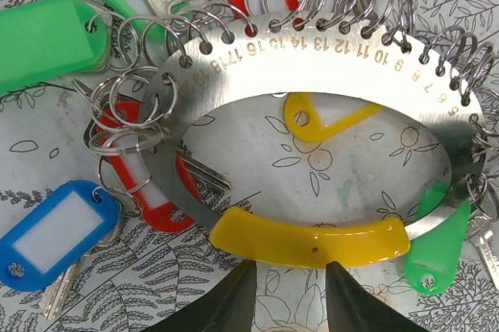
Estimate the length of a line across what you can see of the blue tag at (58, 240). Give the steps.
Real size ≈ 2.1 cm
Opposite edges: (33, 211), (76, 260)
Size in the image = √((76 - 33)² + (260 - 211)²) = 65 px
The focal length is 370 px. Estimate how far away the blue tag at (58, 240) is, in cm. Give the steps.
Distance = focal length × real size / size in the image = 370 × 2.1 / 65 = 12.0 cm
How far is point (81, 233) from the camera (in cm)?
12.8
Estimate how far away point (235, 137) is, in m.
0.14
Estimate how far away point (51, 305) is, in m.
0.14
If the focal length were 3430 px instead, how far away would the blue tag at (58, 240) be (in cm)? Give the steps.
Distance = focal length × real size / size in the image = 3430 × 2.1 / 65 = 110.8 cm
